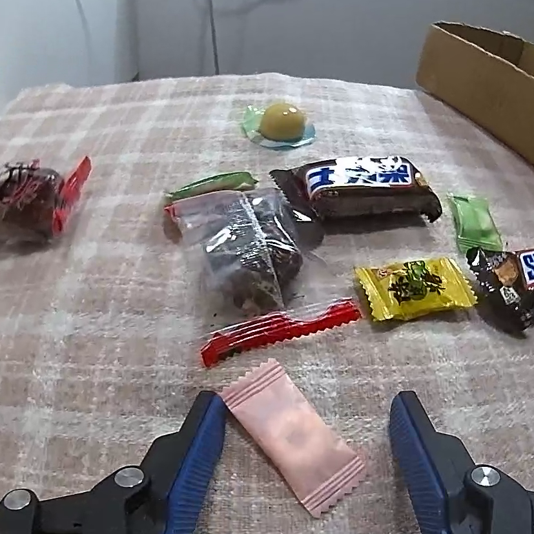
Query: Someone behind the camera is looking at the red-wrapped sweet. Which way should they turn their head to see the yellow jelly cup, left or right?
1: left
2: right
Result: 2
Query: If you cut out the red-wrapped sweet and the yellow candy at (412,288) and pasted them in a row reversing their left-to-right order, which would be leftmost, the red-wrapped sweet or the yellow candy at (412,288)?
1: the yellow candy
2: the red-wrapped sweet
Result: 1
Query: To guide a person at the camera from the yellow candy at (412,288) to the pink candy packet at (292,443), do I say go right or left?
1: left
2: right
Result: 1
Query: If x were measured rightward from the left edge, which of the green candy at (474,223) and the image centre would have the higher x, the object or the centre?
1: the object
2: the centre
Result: 1
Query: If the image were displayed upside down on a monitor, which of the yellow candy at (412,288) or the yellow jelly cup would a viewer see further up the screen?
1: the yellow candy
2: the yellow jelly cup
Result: 1
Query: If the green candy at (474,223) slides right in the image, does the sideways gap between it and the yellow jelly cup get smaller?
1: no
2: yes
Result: 1
